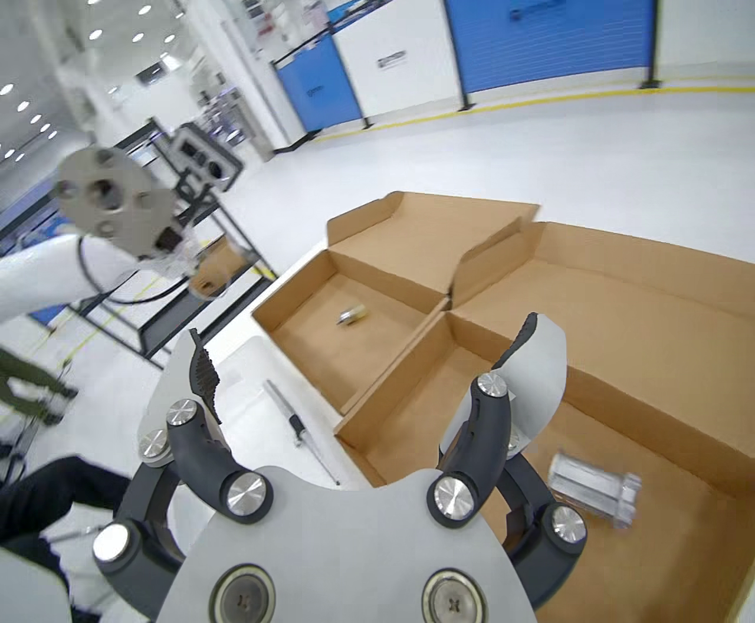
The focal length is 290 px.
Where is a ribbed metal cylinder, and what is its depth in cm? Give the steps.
Position in the image: (590, 486)
Opposite edges: (547, 478), (635, 504)
Size in the image = sqrt((635 - 547)^2 + (504 - 478)^2) = 92 px
Physical size ≈ 6.8 cm
Depth = focal length * physical size / size in the image = 290 * 6.8 / 92 = 21.4 cm
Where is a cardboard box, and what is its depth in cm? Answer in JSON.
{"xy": [649, 353], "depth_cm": 26.1}
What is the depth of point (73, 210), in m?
0.170
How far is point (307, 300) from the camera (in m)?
0.618
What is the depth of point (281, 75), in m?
3.680
